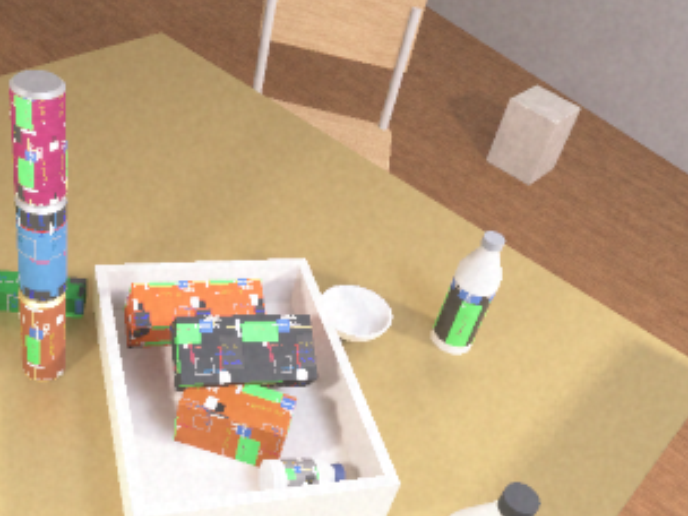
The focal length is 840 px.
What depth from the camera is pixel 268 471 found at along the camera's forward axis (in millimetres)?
950

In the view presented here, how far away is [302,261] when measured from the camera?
3.996 ft

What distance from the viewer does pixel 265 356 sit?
101.2 cm

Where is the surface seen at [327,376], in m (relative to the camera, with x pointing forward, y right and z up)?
(1.116, -0.023, -0.160)

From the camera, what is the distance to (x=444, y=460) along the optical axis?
3.552ft

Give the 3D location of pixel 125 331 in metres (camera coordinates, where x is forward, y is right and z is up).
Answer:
(1.130, -0.299, -0.101)

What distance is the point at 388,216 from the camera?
4.896 ft

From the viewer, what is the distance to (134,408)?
103.1cm

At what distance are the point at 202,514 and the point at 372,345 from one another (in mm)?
432

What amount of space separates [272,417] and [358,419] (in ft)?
0.360

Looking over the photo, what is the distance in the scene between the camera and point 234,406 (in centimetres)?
97.8

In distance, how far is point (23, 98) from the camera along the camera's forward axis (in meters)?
0.797

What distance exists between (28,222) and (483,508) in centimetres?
55.0

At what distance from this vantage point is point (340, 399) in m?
1.072

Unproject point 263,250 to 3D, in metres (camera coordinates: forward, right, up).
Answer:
(1.341, -0.129, 0.012)
